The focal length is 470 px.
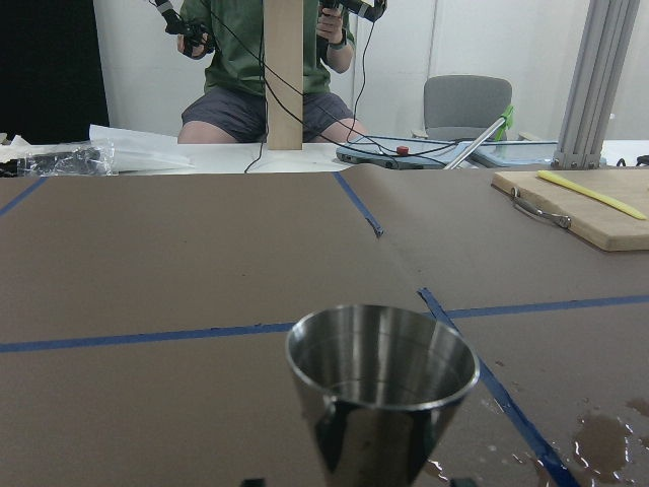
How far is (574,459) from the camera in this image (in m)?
0.236

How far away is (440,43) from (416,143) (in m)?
1.572

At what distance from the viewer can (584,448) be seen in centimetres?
24.1

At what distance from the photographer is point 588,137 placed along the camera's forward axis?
28.13 inches

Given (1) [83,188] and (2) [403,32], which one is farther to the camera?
(2) [403,32]

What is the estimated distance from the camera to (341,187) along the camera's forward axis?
2.104ft

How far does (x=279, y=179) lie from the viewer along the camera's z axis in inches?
26.26

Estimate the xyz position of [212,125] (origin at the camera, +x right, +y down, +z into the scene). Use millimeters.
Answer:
(-339, -364, 1423)

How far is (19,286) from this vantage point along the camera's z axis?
376mm

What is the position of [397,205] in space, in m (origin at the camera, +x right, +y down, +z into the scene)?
(0.089, -0.050, 0.581)

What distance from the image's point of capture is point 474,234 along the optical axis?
500 mm

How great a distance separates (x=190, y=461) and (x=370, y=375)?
0.105 m

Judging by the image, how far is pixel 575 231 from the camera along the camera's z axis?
508 millimetres

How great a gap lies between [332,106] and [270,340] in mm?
1315

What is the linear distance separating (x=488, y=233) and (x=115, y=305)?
0.369 metres

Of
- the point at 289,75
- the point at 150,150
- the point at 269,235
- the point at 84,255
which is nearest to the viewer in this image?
the point at 84,255

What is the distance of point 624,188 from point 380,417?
606 millimetres

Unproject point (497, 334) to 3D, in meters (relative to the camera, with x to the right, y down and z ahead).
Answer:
(0.122, 0.062, 0.334)

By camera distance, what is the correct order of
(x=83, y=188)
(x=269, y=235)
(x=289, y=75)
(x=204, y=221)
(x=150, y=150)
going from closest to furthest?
(x=269, y=235), (x=204, y=221), (x=83, y=188), (x=150, y=150), (x=289, y=75)

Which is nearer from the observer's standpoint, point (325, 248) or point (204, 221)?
point (325, 248)

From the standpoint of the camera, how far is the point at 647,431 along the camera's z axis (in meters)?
0.253

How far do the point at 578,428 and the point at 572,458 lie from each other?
0.078 ft

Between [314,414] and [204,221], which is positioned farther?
[204,221]
